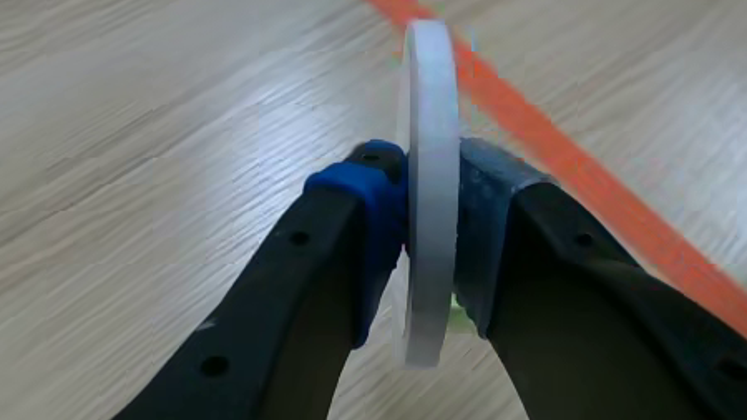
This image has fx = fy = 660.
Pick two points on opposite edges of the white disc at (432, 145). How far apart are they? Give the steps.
True span: about 6.3 cm
Opposite edges: (431, 366), (433, 20)
Span in the image = sqrt((433 - 431)^2 + (366 - 20)^2) = 346 px
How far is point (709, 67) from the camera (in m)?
0.31
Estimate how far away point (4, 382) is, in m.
0.20
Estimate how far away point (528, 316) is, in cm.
10.0
